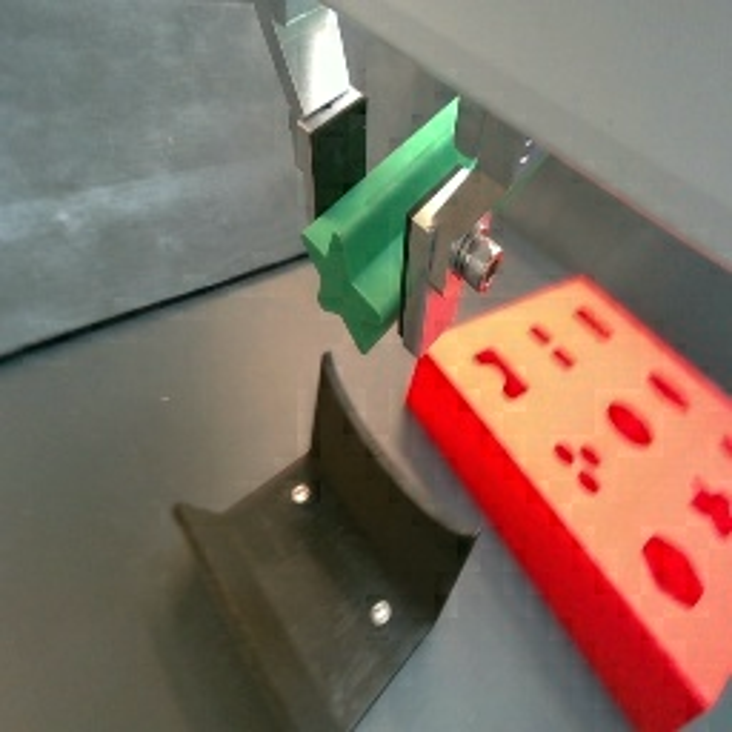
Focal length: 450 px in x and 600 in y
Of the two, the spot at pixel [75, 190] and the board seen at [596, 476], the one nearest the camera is the board seen at [596, 476].
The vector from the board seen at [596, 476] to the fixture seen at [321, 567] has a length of 187 millimetres.
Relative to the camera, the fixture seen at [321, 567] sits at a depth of 269 millimetres.
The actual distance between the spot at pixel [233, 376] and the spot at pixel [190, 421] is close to 48 millimetres.
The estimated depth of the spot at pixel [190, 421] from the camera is 321 millimetres.
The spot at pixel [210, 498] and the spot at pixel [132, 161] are 235 millimetres apart.
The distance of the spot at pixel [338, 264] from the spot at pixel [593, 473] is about 245 millimetres.
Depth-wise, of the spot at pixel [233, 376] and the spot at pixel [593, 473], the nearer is the spot at pixel [593, 473].
